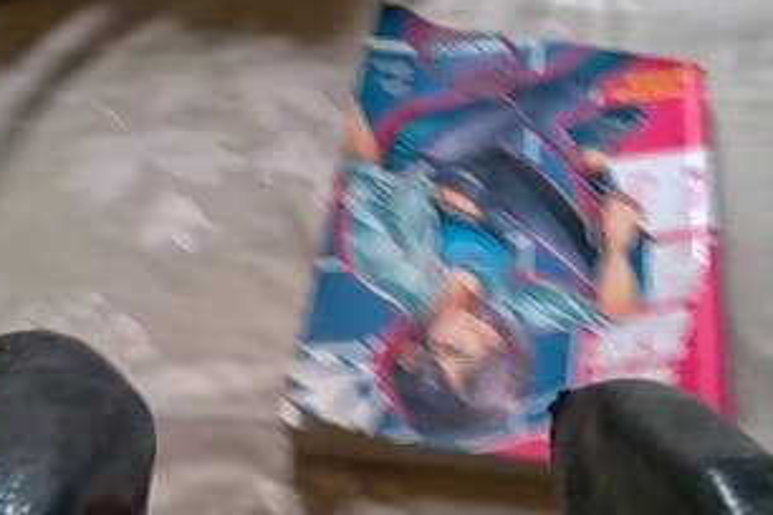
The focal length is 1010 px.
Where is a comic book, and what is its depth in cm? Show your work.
Position in the image: (516, 241)
Endpoints: (329, 212), (721, 290)
Span in the image = sqrt((721 - 329)^2 + (290 - 212)^2) = 400 px
True span: about 14.0 cm
Distance from the camera = focal length * true span / span in the image = 1010 * 14.0 / 400 = 35.4 cm
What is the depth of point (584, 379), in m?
0.329
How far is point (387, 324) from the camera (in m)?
0.340
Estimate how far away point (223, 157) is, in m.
0.394
